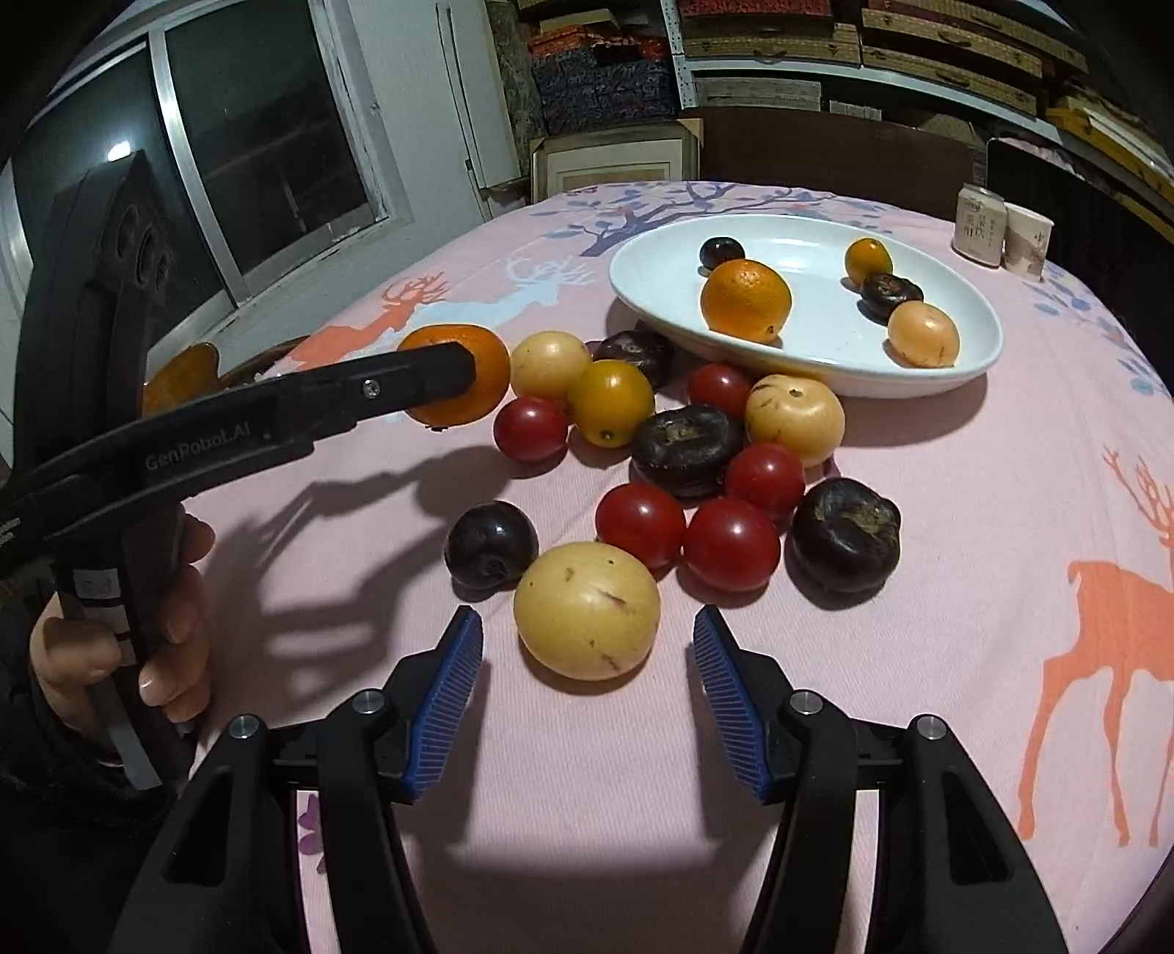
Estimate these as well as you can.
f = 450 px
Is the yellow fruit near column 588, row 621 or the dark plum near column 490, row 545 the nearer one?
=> the yellow fruit
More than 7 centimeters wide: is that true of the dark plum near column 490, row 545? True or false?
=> false
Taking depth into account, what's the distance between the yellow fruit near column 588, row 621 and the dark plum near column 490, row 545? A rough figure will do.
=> 5 centimeters
